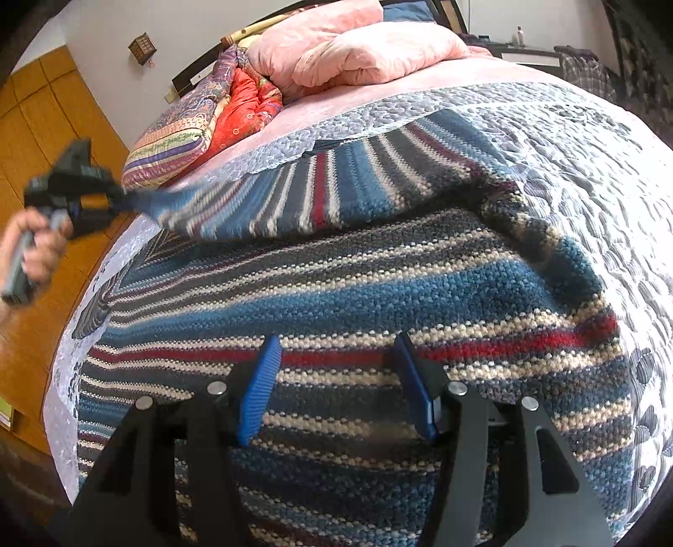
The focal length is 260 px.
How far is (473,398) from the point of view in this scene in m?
0.066

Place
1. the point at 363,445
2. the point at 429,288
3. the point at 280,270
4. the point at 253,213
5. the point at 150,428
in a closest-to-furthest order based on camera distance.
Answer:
the point at 150,428
the point at 363,445
the point at 429,288
the point at 280,270
the point at 253,213

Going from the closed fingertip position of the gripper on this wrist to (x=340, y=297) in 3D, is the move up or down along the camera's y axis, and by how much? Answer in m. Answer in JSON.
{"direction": "up", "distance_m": 0.024}

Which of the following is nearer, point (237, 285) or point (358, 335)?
point (358, 335)

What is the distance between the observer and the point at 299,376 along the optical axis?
0.133 metres

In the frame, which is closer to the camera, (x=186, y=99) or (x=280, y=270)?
(x=280, y=270)

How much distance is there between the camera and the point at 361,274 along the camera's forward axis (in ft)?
0.527

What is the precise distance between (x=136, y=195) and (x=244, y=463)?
1.001 feet

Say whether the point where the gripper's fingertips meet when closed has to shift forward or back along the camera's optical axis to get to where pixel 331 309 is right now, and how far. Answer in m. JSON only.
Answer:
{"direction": "forward", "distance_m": 0.025}

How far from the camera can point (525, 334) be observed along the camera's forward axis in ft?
0.309

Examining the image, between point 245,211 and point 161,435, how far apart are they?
0.235 m

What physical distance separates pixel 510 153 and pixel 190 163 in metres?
0.806

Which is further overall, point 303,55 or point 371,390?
point 303,55

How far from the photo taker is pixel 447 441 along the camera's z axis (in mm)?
58

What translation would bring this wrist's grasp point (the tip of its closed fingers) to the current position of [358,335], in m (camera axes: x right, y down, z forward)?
(0.009, -0.005, 0.006)

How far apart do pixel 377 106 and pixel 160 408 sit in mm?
519

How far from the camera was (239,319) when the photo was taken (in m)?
0.180

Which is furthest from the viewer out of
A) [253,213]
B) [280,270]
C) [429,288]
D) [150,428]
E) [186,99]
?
[186,99]

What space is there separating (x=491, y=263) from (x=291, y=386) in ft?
0.421

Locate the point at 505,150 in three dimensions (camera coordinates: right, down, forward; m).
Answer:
(0.172, -0.128, 0.201)

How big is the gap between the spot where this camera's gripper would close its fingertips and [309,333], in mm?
27

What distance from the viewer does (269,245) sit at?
0.223m

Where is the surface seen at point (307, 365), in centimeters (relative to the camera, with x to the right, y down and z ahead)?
(-1.7, 4.9, 13.5)

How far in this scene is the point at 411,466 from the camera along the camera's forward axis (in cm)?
8.3

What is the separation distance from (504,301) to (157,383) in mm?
262

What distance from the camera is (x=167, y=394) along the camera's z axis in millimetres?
159

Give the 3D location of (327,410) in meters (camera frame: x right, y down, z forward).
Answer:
(-0.005, 0.066, 0.115)
